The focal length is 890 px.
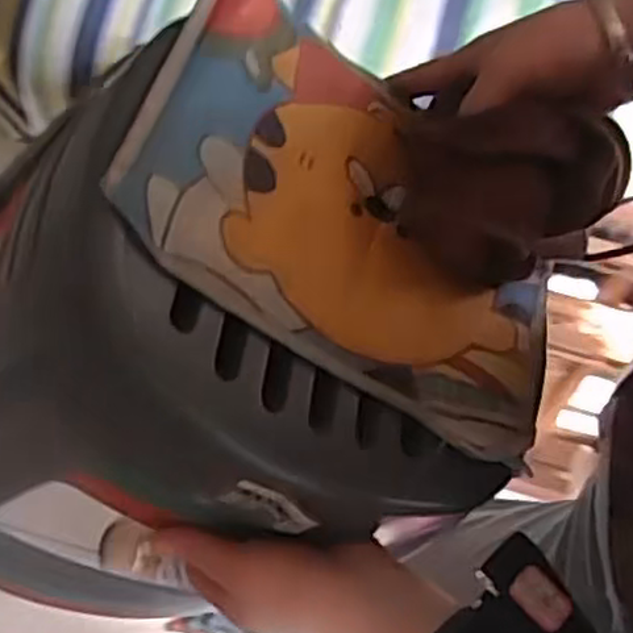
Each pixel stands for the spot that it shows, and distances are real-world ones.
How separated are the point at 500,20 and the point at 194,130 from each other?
0.73 meters

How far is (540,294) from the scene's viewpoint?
48.3 centimetres

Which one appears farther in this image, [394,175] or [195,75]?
[394,175]

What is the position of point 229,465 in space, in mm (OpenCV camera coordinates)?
(-38, 65, 389)

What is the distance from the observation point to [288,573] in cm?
42.2

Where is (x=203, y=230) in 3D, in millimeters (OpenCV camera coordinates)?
(-48, -36, 380)

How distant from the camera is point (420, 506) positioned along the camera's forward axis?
414 mm

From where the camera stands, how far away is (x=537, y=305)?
48.3cm

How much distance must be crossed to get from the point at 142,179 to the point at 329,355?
114 mm

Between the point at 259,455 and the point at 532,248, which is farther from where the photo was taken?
the point at 532,248

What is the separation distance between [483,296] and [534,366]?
0.04m

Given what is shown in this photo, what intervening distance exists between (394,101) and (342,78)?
0.114ft

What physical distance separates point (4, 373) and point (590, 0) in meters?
0.33

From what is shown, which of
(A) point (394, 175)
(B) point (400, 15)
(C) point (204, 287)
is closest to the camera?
(C) point (204, 287)

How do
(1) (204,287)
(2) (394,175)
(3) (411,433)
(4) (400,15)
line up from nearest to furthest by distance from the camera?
(1) (204,287), (3) (411,433), (2) (394,175), (4) (400,15)

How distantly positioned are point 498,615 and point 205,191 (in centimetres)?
23.1

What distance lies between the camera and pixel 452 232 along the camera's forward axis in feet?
1.40

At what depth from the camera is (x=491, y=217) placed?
422mm

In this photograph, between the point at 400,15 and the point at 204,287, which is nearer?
the point at 204,287

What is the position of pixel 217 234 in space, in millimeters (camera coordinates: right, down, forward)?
(-42, -35, 385)

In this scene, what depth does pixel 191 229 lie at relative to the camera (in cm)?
37.7

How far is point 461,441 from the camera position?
16.79 inches

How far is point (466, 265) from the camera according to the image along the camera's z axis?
17.13 inches
